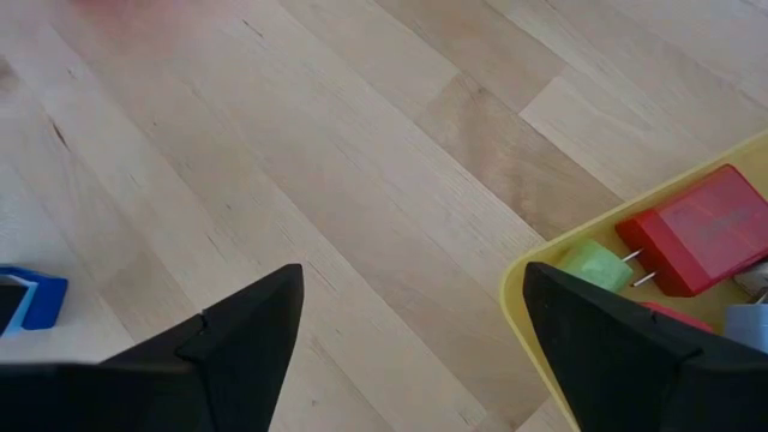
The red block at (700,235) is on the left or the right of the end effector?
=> Right.
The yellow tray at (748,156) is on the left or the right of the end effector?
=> Right.
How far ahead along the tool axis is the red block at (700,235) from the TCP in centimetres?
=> 7.6cm.
